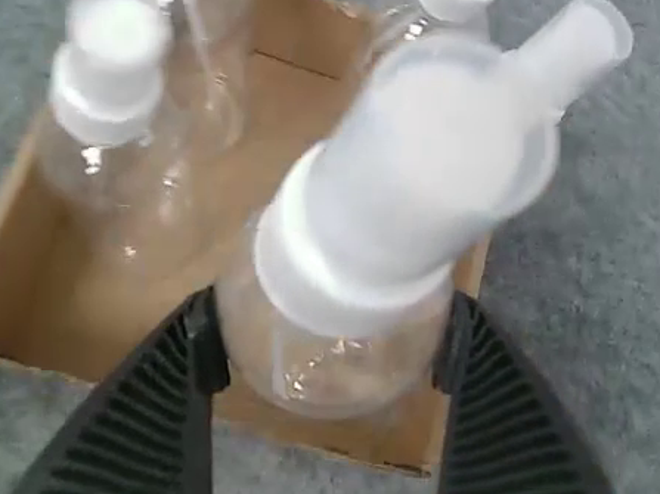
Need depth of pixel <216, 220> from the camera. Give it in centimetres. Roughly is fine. Looks like 29 cm.
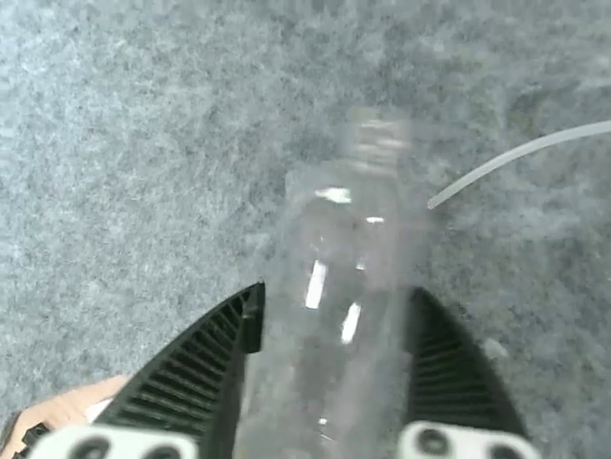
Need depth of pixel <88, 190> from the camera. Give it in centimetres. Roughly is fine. Looks like 18 cm.
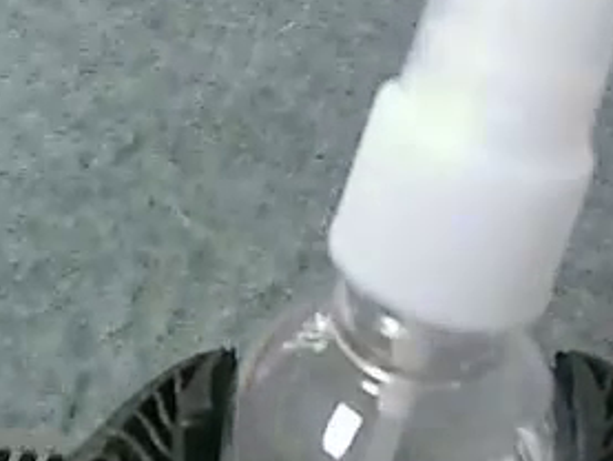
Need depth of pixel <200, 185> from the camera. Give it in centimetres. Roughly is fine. Looks like 40 cm.
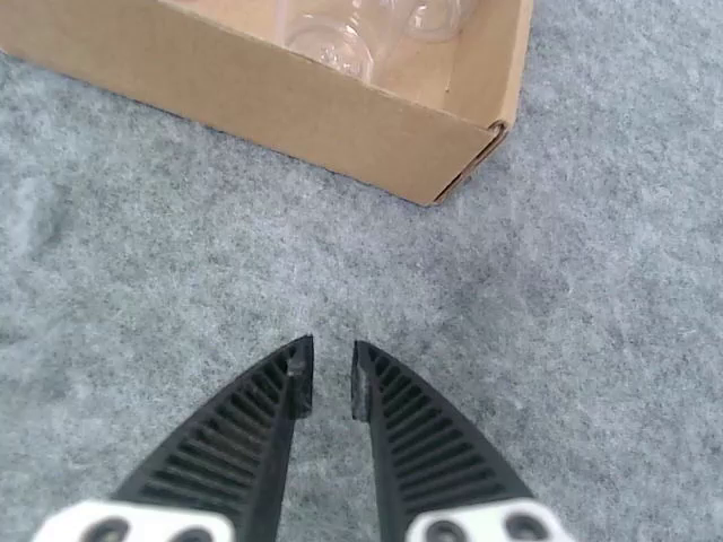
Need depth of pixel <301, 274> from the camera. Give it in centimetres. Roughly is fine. Looks like 17 cm.
